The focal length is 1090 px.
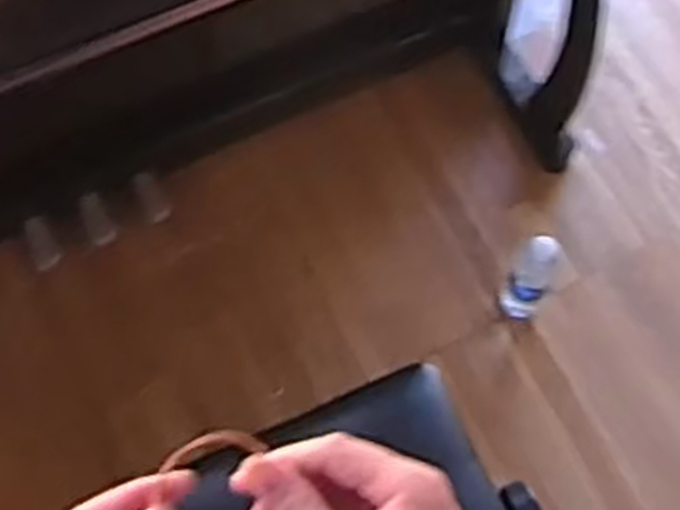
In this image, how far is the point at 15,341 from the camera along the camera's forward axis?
64.70 inches

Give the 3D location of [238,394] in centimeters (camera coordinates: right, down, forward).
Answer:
(-15.0, 20.5, 163.8)

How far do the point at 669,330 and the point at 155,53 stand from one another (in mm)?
880

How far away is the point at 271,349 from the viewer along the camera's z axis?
164.7 cm

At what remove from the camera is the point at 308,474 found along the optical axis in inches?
19.34

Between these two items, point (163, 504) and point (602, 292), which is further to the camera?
point (602, 292)

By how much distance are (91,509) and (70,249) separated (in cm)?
123.1

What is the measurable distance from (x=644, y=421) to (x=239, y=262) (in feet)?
2.093

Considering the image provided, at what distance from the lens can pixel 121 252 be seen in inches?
65.50

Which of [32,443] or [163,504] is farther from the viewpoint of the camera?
[32,443]

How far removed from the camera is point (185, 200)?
1.679 m

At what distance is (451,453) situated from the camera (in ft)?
3.522

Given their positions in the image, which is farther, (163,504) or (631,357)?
(631,357)

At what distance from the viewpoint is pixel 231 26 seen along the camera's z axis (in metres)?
1.594

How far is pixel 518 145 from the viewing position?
1.710m

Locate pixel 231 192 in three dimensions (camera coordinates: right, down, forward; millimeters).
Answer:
(-166, -98, 1684)

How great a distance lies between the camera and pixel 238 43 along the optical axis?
5.318 feet

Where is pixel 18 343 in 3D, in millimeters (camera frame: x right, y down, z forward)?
(-476, 130, 1644)

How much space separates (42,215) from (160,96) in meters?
0.253

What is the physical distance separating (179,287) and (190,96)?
0.289m

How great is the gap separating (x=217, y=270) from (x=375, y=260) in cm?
24.0
